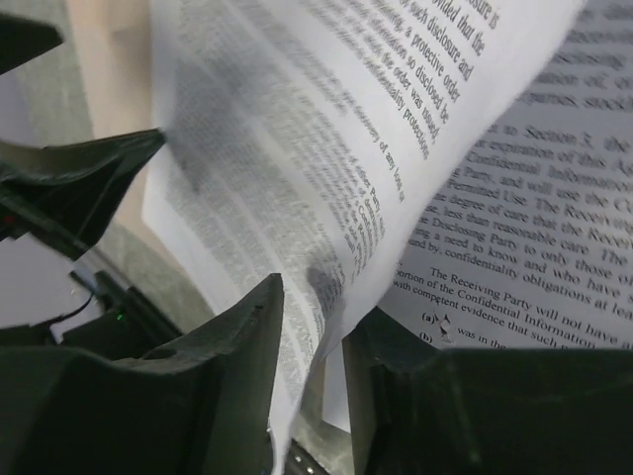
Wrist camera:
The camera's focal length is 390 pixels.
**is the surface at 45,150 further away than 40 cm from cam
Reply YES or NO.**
NO

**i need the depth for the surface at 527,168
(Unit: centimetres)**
10.0

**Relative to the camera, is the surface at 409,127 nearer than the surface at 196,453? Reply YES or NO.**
NO

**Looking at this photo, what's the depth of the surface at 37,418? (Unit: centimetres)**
3.1

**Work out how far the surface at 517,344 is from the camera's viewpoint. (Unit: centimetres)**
11.7

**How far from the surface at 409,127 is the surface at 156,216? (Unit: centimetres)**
22.9

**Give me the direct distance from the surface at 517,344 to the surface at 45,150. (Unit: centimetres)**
18.7

